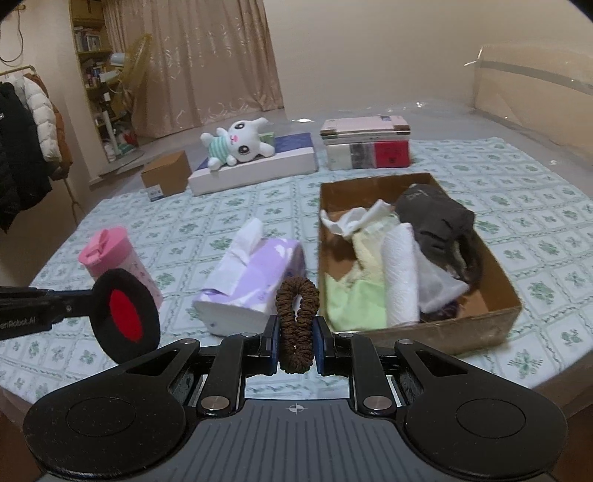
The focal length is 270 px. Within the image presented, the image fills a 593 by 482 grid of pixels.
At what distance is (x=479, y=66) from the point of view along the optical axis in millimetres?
1115

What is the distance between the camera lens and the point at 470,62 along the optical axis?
113.6 centimetres

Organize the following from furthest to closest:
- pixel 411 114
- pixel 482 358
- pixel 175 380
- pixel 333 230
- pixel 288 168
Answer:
pixel 411 114 > pixel 288 168 > pixel 333 230 > pixel 482 358 > pixel 175 380

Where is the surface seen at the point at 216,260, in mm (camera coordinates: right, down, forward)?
(-141, 7, 482)

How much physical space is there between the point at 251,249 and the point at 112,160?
2.080 meters

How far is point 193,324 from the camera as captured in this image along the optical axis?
36.3cm

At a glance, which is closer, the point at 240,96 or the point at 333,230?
the point at 333,230

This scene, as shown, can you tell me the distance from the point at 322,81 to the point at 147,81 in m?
1.600

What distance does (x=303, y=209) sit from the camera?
0.562 metres

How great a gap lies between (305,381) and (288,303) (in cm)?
17.0

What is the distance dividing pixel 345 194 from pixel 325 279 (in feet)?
0.757

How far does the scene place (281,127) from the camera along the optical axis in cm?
125.5

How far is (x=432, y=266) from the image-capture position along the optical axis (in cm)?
29.1

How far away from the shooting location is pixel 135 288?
0.654 feet

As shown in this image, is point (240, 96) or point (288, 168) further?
point (240, 96)

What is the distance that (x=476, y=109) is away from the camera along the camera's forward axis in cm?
128.8

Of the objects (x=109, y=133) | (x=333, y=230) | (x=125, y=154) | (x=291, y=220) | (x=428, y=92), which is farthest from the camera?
(x=125, y=154)

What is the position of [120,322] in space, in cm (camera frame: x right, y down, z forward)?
(-14.6, 5.5, 19.4)

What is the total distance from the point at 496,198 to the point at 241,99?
209.6cm

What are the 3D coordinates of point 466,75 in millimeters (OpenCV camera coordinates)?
(1056, -1118, 1199)

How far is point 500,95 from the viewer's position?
3.398 ft

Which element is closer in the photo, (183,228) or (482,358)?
(482,358)

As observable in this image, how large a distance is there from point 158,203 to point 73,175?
1.327m
